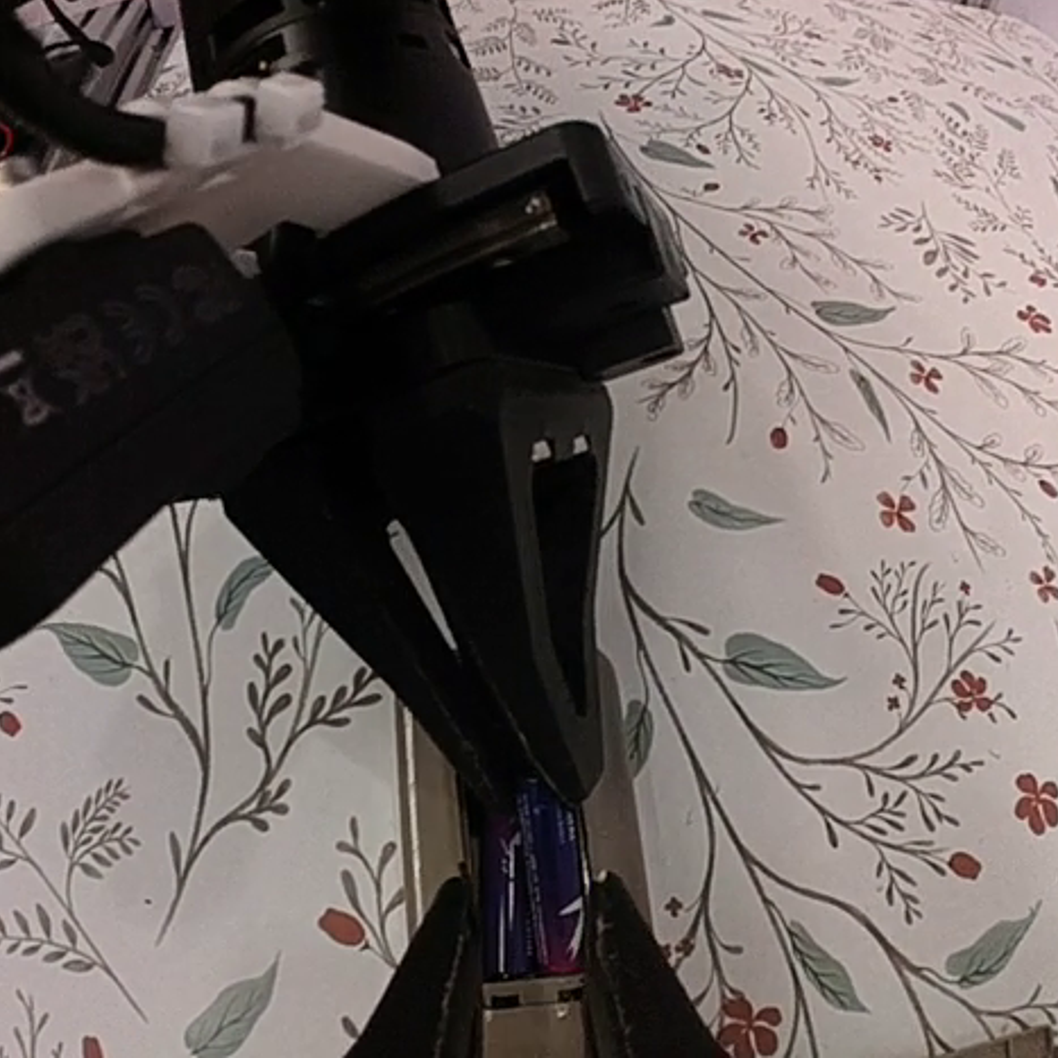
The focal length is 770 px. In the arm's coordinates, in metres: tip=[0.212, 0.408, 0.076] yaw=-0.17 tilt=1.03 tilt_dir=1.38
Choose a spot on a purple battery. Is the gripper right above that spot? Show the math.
Purple battery: at (549, 825)
Going straight down, the gripper lands at: (524, 920)
Gap right in the picture ≈ 0.005 m
Gap up in the picture ≈ 0.018 m
Picture right, in the arm's axes = (cos(yaw), sin(yaw)) = (cos(-0.17), sin(-0.17)) = (0.986, -0.169)
Picture up, in the arm's axes = (-sin(yaw), cos(yaw)) = (0.169, 0.986)
Move = gap right × picture right + gap up × picture up = 0.005 × (0.986, -0.169) + 0.018 × (0.169, 0.986) = (0.008, 0.017) m
Target = tip + move = (0.212, 0.408) + (0.008, 0.017) = (0.220, 0.425) m
Length of the move = √(0.008² + 0.017²) = 0.019 m
Lined up (within 0.02 m)? 0.019 < 0.02, so yes
